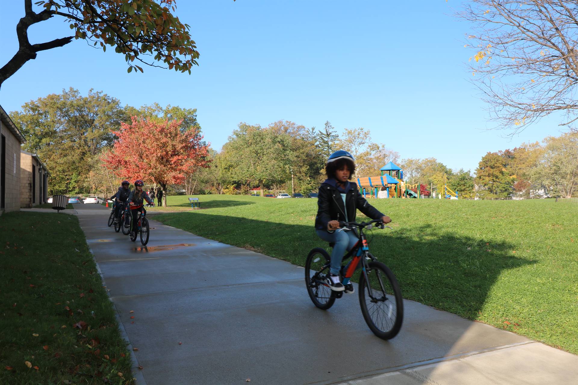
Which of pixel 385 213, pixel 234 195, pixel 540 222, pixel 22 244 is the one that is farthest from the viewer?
pixel 234 195

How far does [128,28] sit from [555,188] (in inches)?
2962

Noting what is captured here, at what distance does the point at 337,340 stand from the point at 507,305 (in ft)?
8.07

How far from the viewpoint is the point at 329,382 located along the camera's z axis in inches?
128

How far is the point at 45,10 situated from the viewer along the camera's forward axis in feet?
20.0

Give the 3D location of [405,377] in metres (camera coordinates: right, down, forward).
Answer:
(0.95, 1.50, 3.33)

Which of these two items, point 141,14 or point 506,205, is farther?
point 506,205

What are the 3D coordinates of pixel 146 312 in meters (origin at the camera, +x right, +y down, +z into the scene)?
(-1.77, 1.49, 5.10)

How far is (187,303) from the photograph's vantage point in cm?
548

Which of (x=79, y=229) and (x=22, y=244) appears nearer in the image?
(x=22, y=244)

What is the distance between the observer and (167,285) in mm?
6531

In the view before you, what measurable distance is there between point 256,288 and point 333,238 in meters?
2.08

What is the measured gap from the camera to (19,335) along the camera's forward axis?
3.78 m

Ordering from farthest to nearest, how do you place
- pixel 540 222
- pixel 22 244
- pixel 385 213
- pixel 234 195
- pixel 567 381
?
pixel 234 195 → pixel 385 213 → pixel 540 222 → pixel 22 244 → pixel 567 381

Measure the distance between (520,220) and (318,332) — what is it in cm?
892

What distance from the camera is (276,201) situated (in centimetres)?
2342

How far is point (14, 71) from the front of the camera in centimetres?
558

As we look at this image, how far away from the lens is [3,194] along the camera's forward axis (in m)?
17.2

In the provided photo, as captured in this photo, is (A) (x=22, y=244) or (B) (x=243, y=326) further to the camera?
(A) (x=22, y=244)

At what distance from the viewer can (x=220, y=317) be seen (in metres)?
4.89

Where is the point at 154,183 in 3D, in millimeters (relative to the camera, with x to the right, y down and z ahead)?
(-11027, -753, 33719)

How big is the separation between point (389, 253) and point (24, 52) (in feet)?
23.3

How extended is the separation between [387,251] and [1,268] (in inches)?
270
